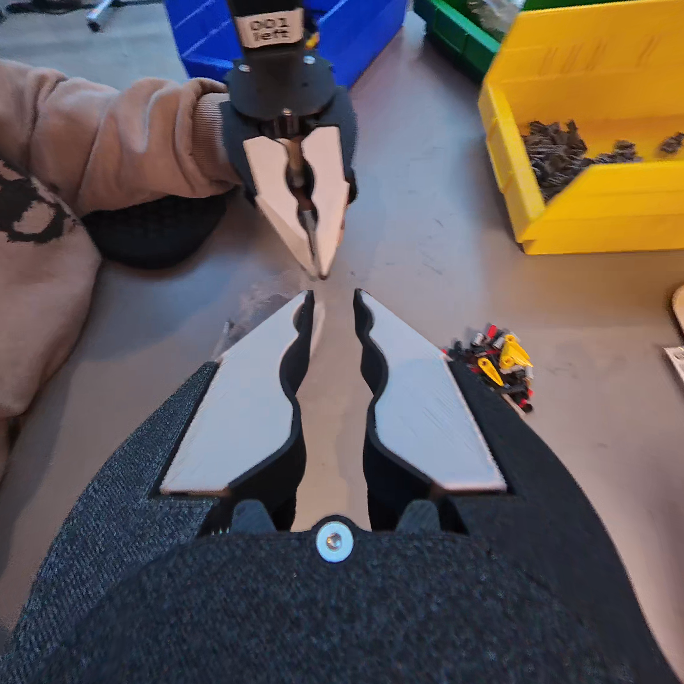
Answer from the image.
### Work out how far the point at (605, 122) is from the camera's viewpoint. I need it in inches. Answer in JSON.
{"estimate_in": 14.4}

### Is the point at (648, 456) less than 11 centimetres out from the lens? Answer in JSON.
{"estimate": false}

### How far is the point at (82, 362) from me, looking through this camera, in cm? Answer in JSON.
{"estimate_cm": 28.8}

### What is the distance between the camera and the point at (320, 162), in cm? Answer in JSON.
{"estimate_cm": 21.4}

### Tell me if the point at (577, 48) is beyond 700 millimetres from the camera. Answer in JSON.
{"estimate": false}

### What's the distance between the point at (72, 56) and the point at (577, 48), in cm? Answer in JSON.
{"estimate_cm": 296.5}

